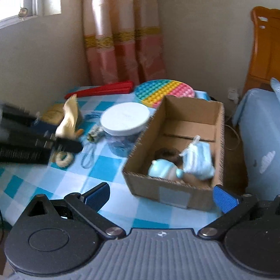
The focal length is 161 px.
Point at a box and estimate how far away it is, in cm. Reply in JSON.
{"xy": [172, 191], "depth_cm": 21.0}
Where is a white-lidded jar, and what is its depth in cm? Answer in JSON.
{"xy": [124, 120], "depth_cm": 29.3}
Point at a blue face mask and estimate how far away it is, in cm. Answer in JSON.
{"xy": [198, 161], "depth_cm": 25.0}
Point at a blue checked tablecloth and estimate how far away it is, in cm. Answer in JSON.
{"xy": [96, 172], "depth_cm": 29.3}
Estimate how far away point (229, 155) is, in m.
1.080
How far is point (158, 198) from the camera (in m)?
0.240
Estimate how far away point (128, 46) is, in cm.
61.5
